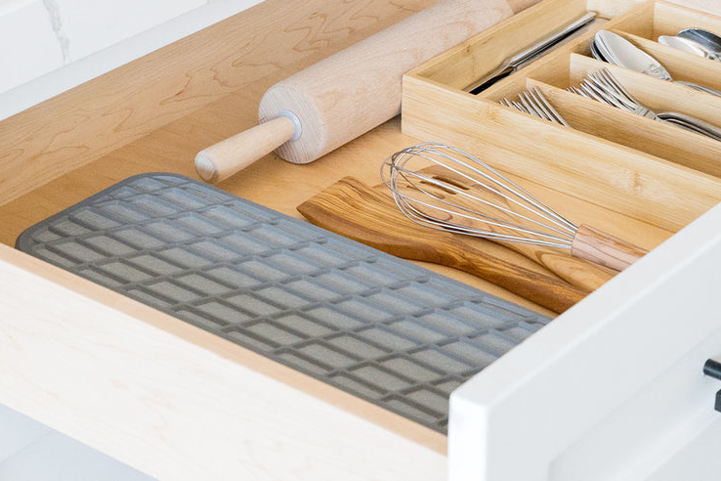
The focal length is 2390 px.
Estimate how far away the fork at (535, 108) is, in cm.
209.1
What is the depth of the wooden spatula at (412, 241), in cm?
193.8
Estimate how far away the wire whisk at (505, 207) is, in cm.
198.9
